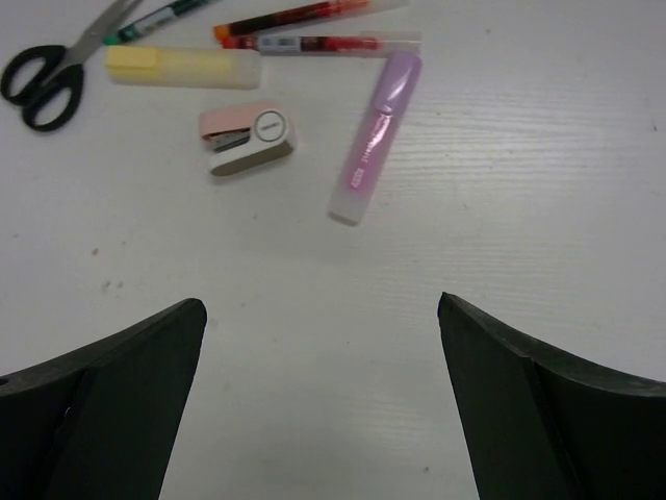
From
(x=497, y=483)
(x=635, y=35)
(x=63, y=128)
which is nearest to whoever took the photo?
(x=497, y=483)

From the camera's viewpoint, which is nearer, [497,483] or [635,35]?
[497,483]

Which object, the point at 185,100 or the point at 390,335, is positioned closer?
the point at 390,335

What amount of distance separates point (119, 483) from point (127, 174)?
0.877 ft

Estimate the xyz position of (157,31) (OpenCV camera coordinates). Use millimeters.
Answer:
(-134, -167, 307)

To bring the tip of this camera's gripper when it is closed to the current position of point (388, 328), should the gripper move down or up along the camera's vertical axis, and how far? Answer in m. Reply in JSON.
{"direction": "down", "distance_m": 0.033}

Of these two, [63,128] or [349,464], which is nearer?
[349,464]

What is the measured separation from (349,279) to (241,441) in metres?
0.140

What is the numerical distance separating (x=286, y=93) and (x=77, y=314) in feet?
0.754

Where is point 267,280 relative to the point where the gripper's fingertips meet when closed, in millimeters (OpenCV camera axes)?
(-43, 1, 145)

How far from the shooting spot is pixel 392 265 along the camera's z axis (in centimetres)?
28.3

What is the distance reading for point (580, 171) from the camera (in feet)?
0.882

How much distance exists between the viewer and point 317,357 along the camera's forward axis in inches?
11.35

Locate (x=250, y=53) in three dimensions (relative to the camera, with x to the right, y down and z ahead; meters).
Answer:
(-0.060, -0.141, 0.289)

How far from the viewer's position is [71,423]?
7.5 cm

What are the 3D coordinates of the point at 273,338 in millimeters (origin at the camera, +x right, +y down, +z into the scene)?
(-44, 60, 293)

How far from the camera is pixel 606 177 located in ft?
0.875

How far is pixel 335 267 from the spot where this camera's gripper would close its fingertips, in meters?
0.139

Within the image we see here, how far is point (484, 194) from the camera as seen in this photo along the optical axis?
27.6 centimetres

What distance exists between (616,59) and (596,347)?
0.189 m

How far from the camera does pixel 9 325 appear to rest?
1.048 ft

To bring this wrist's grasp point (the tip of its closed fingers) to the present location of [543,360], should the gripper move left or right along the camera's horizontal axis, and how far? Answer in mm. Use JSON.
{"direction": "right", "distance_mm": 48}

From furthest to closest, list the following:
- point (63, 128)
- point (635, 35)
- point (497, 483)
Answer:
point (63, 128) → point (635, 35) → point (497, 483)

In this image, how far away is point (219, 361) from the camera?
0.297m

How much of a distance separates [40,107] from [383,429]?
355 millimetres

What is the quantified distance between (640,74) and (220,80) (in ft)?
0.930

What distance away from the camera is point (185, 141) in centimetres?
30.3
